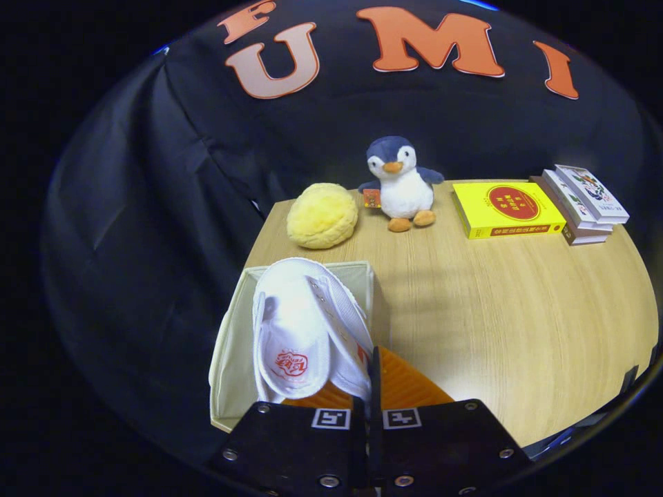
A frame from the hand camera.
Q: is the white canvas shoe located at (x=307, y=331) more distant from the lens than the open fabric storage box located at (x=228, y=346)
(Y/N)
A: N
